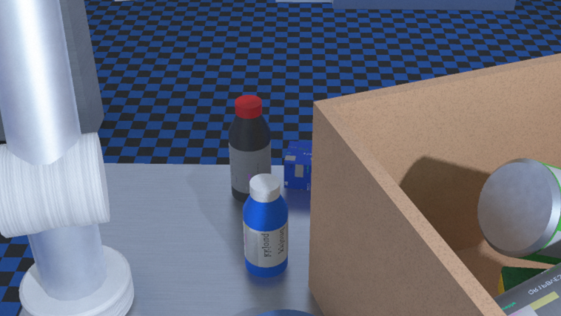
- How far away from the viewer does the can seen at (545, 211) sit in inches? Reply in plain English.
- I'd say 18.9 inches.
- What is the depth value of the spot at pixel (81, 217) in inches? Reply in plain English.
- Approximately 23.1 inches.
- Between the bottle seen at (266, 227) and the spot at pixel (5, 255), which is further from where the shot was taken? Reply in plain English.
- The spot at pixel (5, 255).
